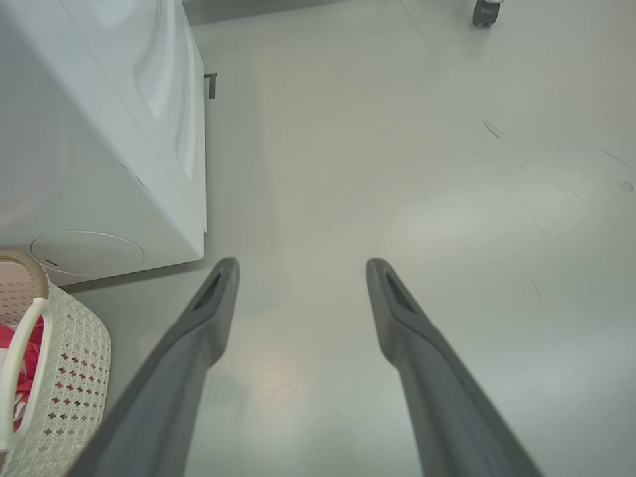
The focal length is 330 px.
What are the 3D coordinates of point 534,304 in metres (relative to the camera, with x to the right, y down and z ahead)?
(0.260, 0.080, 0.402)

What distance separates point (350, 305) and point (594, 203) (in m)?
0.381

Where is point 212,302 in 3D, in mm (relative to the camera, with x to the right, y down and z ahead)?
(-28, 17, 84)

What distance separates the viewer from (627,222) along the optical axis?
1.518 feet

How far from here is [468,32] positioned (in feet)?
2.388

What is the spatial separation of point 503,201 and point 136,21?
512 mm

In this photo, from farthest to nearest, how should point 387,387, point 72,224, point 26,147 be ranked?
point 387,387
point 72,224
point 26,147

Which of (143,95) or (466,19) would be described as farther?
(466,19)

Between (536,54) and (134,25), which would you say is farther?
(536,54)

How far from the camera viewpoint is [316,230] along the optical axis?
47.5cm

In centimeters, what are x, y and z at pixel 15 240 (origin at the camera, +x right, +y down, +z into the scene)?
(-31.0, 0.1, 30.0)

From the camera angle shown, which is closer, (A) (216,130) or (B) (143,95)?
(B) (143,95)

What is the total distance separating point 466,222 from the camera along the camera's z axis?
0.472 metres

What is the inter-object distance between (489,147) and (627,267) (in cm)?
25.0

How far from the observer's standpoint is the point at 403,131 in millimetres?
578

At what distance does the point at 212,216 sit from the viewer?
496 millimetres

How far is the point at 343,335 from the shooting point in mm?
389

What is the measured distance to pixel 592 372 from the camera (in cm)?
35.6

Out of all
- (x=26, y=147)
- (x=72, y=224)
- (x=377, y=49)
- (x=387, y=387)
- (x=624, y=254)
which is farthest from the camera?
(x=377, y=49)

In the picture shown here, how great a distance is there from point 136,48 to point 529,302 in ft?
1.712

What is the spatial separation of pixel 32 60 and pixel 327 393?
37.9 cm

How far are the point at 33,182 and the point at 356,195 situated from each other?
391mm

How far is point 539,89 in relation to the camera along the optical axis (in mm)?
620
